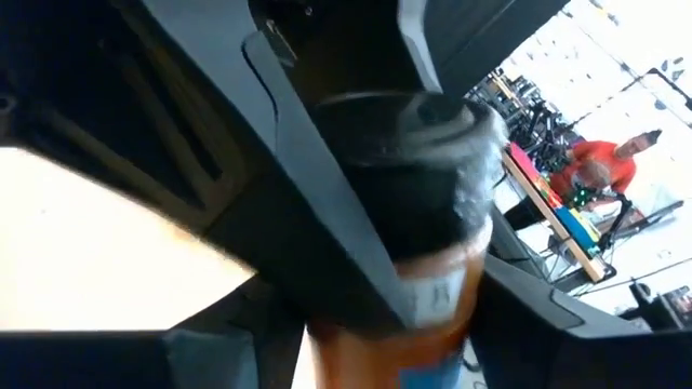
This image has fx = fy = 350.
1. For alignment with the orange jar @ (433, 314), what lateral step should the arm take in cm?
About 0.8 centimetres right.
